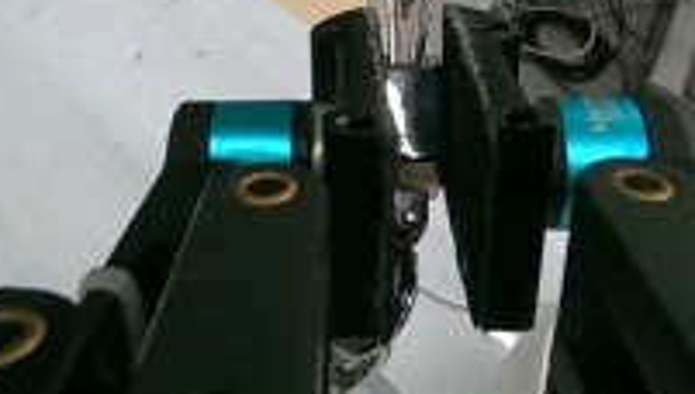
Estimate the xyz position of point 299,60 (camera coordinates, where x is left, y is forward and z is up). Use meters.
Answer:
(0.026, 0.400, 0.074)

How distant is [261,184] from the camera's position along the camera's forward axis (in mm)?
77

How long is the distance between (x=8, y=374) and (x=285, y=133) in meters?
0.04

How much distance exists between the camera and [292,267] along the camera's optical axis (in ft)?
0.21

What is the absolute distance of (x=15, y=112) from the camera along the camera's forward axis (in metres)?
0.34

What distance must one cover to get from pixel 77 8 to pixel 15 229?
0.14 meters

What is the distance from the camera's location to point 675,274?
62 mm

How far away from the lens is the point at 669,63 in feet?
4.91

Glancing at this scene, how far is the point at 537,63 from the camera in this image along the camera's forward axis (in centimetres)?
147.9

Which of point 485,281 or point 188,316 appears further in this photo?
point 485,281

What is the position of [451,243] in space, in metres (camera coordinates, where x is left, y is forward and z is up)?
(-0.047, 0.347, -0.020)

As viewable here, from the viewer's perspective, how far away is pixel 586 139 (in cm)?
8.7

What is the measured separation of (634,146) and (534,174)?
0.01 m

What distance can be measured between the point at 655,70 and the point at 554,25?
8.80 inches

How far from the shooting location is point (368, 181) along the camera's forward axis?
8.7 centimetres

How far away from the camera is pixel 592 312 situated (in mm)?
74

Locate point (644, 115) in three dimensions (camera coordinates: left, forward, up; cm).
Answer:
(-3.6, 9.0, 1.0)

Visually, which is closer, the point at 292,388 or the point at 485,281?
the point at 292,388

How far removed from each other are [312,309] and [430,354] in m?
0.25

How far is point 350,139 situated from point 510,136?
0.71 inches
